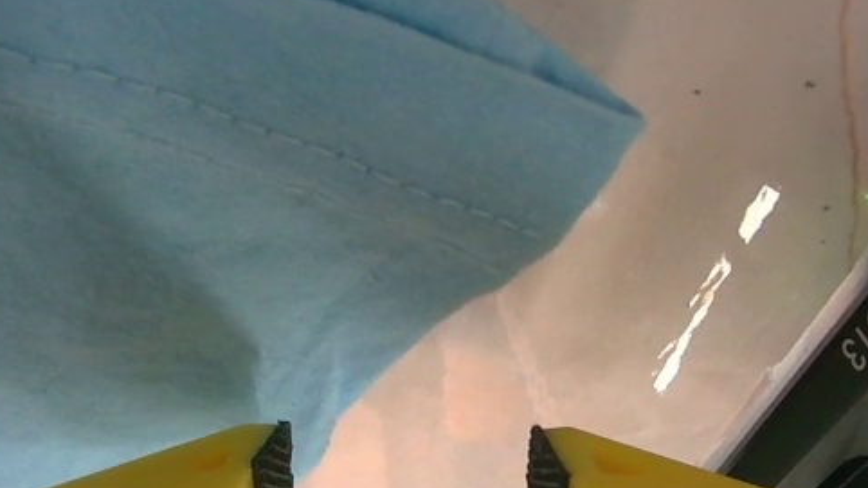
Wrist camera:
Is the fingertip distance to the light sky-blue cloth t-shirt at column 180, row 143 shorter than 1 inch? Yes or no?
no
